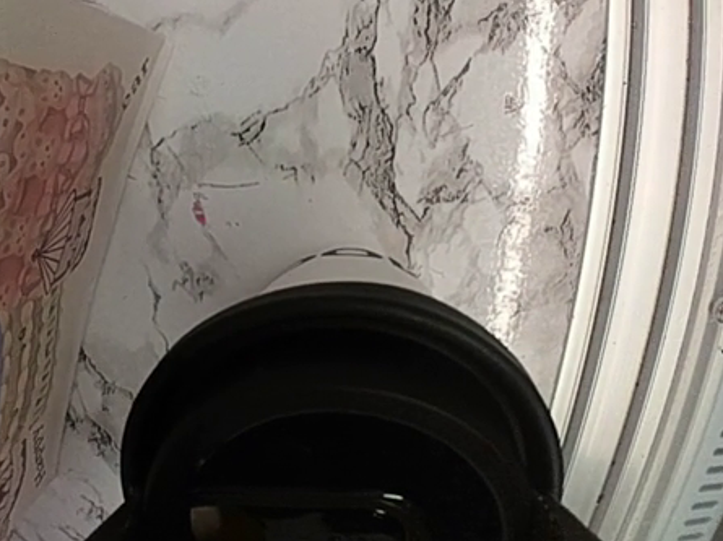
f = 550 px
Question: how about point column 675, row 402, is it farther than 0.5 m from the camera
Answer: No

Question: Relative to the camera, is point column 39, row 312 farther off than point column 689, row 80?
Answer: No

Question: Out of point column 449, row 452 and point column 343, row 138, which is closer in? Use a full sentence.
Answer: Comparing point column 449, row 452 with point column 343, row 138, the nearer to the camera is point column 449, row 452.

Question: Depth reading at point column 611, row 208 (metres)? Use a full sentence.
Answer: From where the picture was taken, point column 611, row 208 is about 0.20 m away.

